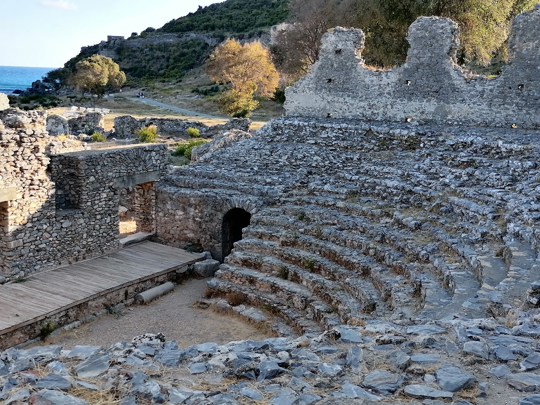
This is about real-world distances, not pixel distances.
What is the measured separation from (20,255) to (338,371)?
9.02 metres

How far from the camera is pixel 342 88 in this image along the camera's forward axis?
16531 millimetres

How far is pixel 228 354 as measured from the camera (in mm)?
4750

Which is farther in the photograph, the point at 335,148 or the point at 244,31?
the point at 244,31

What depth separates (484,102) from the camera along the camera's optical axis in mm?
14258

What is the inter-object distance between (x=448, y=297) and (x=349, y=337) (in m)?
2.40

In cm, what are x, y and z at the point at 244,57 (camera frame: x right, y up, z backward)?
(-190, 1099, -3919)

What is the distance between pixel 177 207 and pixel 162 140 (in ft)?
52.9

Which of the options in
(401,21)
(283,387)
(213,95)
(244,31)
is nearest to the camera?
(283,387)

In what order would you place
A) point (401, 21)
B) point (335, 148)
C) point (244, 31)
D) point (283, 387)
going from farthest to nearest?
point (244, 31)
point (401, 21)
point (335, 148)
point (283, 387)

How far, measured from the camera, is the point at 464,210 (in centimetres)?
937

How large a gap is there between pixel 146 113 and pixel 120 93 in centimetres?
2236

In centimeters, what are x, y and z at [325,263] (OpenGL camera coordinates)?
(109, -121, -1020)

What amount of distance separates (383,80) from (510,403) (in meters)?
13.2

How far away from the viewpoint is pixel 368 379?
164 inches

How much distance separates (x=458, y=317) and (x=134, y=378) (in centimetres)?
350

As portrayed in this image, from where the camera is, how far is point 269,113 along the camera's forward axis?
129ft

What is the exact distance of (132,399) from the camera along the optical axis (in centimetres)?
398

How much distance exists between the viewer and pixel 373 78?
52.2 ft

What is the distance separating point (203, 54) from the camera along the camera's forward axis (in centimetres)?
7350

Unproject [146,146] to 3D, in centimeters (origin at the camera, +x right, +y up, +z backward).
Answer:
(-340, 155, -1423)

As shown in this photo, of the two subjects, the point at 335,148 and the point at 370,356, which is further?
the point at 335,148

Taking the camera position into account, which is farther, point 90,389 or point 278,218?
point 278,218
